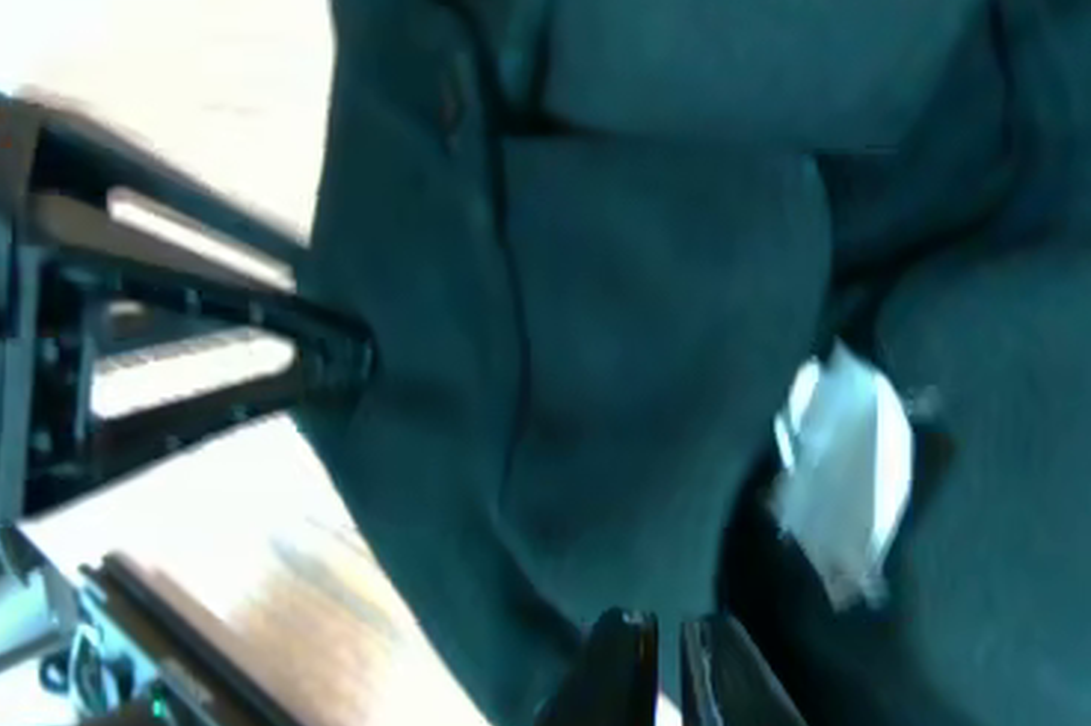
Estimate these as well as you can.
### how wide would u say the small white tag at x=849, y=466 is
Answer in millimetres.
Close to 27 mm.

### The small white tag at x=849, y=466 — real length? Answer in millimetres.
Looks like 54 mm.

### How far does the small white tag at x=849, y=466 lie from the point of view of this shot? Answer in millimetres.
That's 189 mm.

